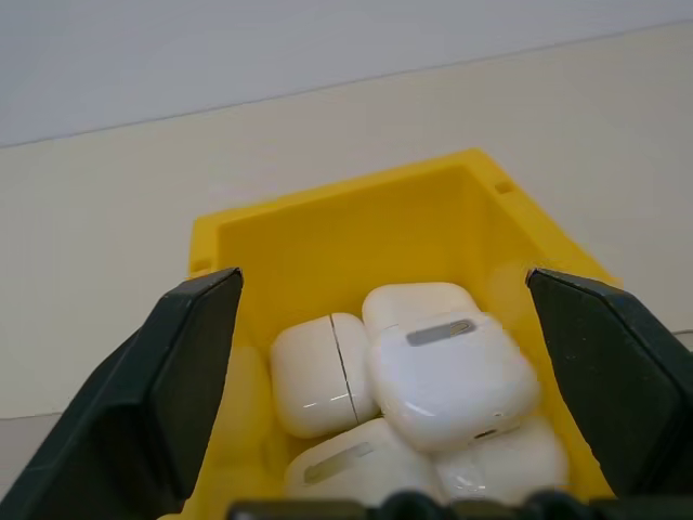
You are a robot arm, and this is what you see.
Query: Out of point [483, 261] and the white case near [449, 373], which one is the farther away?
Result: point [483, 261]
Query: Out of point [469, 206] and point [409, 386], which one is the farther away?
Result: point [469, 206]
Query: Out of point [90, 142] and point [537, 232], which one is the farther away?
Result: point [90, 142]
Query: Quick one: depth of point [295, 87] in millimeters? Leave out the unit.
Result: 444
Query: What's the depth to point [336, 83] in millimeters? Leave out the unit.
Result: 444
